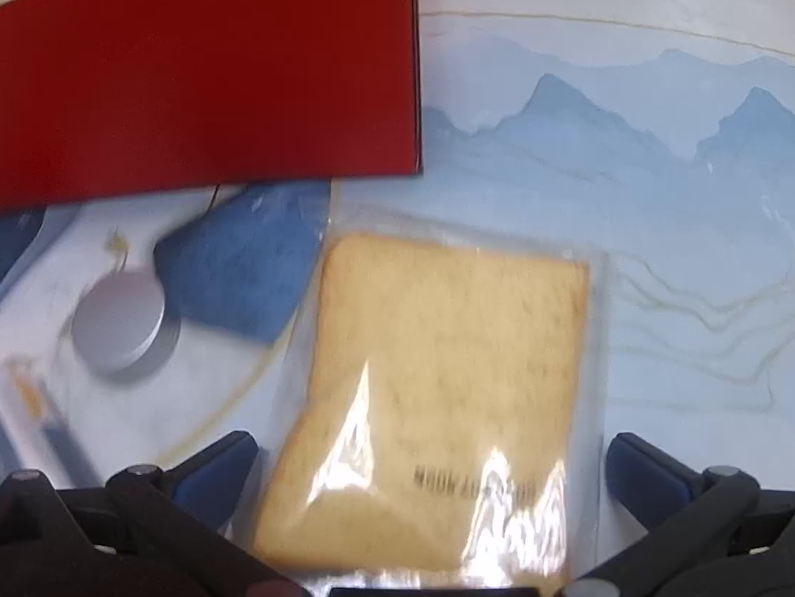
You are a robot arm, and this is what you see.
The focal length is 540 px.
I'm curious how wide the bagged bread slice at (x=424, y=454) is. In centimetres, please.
Something like 6.6 cm.
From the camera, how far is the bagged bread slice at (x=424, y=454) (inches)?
Estimated at 4.9 in.
